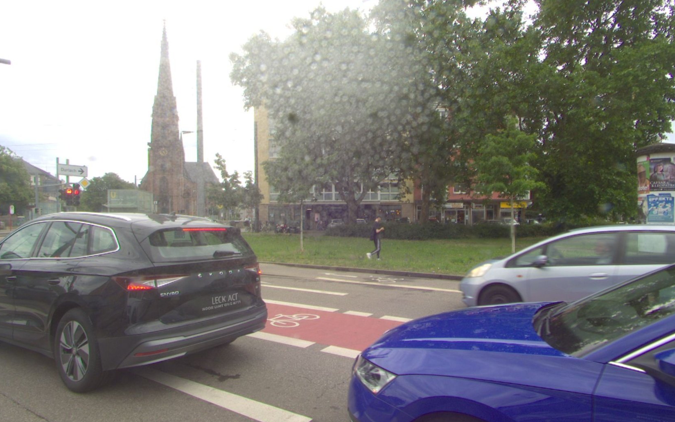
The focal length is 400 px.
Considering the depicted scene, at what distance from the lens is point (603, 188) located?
2324 centimetres

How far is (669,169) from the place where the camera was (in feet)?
48.5

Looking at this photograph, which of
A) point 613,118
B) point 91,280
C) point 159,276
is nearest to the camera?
point 159,276

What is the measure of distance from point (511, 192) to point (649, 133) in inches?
598

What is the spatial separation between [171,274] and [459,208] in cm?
5606

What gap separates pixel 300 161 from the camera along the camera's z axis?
1902 centimetres

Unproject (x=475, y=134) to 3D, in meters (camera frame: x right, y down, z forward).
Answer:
(7.83, -4.17, 22.88)

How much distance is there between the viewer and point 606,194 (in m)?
22.6

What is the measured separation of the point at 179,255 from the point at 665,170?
17662mm

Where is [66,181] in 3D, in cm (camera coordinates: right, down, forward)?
(-3226, -340, 4797)

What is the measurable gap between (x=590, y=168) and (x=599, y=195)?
6.53 metres

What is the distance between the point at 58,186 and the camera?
4779 centimetres

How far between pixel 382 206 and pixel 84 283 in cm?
4849

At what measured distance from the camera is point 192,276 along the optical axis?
3662mm

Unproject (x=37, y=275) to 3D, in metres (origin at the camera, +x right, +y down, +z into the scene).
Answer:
(-2.94, 0.61, 3.93)

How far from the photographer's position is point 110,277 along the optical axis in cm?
343

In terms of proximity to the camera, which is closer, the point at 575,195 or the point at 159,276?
the point at 159,276

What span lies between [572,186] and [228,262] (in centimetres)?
2527

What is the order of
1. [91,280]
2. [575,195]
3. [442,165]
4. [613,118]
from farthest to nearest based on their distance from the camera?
[442,165], [575,195], [613,118], [91,280]

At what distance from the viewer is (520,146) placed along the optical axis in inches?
530

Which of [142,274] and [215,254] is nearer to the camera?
[142,274]

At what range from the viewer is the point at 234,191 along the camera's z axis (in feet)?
92.2

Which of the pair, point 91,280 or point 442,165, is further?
point 442,165
